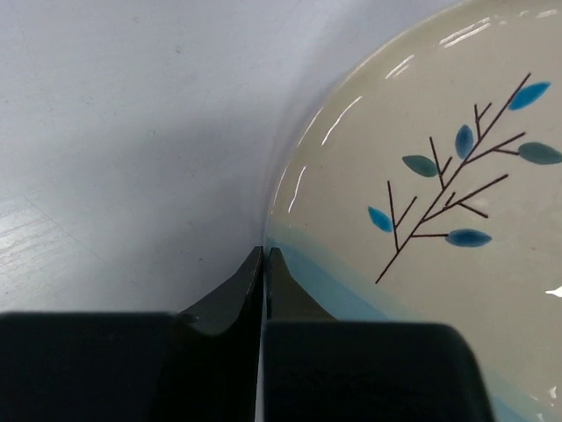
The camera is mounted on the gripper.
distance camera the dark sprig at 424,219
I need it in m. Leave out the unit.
0.146
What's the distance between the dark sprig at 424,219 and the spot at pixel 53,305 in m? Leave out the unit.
0.144
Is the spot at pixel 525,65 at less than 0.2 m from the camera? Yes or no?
Yes.
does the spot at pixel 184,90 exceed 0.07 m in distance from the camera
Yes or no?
Yes.
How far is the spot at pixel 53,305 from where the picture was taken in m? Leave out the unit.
0.114
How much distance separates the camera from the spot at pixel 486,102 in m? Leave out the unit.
0.150
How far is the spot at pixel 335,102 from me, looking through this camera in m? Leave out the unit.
0.160
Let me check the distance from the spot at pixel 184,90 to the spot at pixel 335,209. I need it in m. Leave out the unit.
0.077
